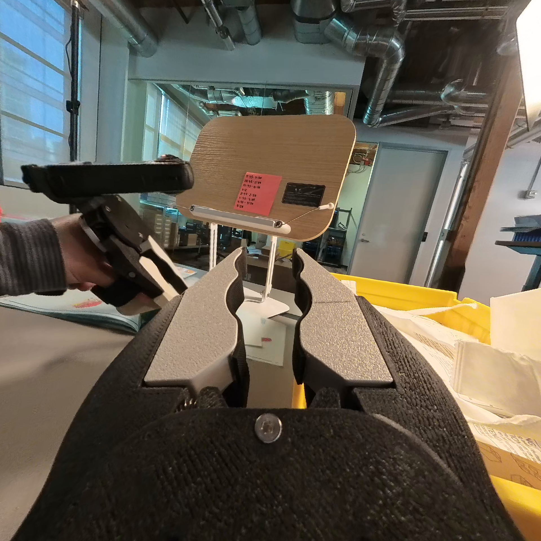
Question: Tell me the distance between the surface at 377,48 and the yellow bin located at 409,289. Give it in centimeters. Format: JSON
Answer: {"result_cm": 287}

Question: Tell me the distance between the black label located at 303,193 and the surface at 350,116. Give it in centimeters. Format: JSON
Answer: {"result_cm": 314}

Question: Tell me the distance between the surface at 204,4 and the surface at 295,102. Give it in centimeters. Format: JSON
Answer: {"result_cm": 193}

